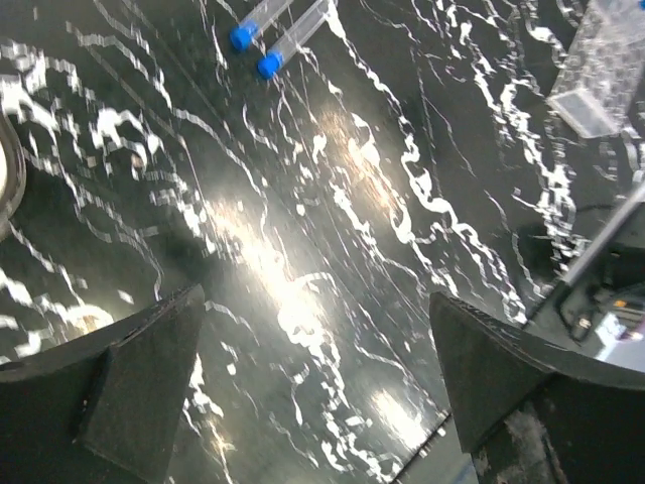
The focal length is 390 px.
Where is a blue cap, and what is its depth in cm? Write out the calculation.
Position in the image: (269, 65)
Endpoints: (260, 74), (280, 54)
Size in pixels = √((280 − 260)² + (74 − 54)²) = 28 px
Physical size ≈ 2.1 cm
Depth = focal length × physical size ÷ size in pixels = 390 × 2.1 ÷ 28 = 29.2 cm
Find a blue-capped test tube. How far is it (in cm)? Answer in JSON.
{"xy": [263, 15], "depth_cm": 29.2}
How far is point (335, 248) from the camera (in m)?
0.333
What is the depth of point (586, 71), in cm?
40.5
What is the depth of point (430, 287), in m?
0.376
